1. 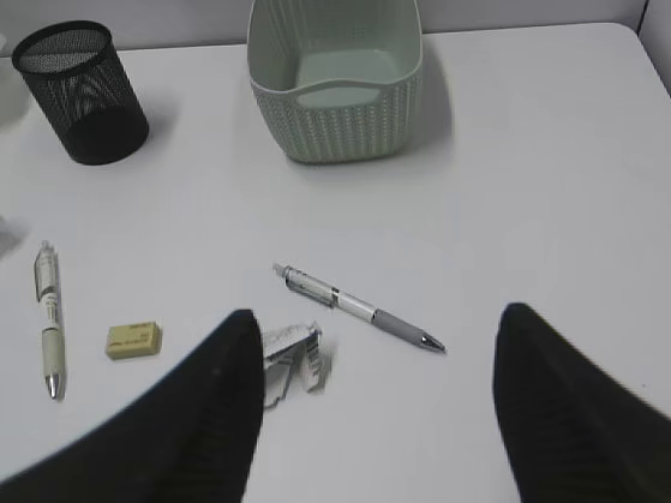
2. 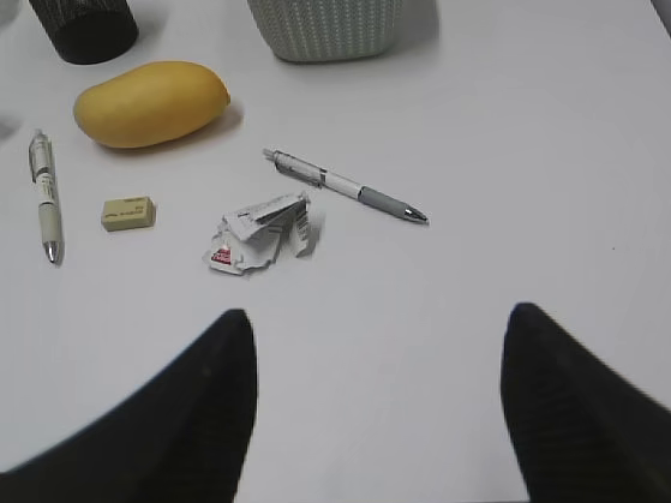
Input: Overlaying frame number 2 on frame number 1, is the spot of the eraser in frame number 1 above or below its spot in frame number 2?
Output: Below
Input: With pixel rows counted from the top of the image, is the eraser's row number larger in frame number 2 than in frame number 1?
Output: No
